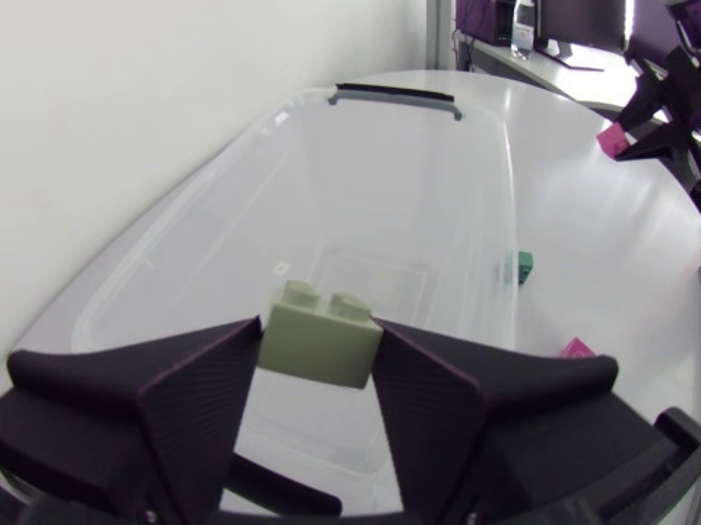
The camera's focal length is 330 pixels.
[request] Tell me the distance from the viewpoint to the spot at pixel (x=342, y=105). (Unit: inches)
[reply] 10.3
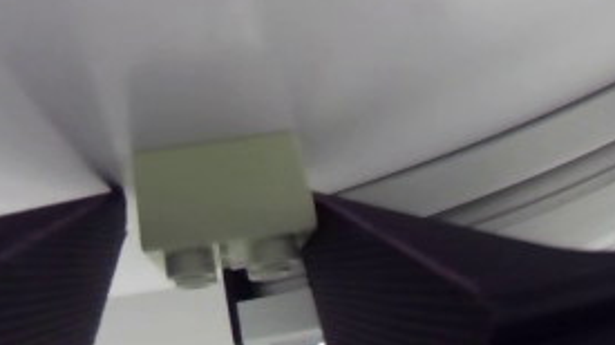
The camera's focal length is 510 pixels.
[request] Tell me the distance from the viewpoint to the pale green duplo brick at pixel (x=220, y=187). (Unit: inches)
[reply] 3.6
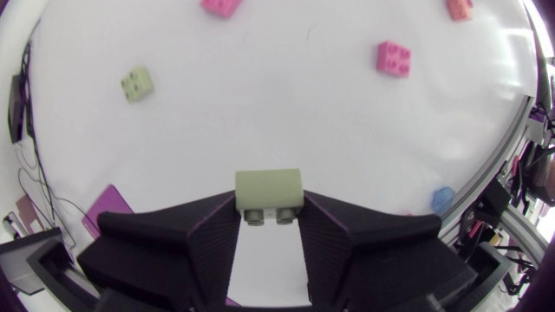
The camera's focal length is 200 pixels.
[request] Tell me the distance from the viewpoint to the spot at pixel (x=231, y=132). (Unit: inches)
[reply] 7.8
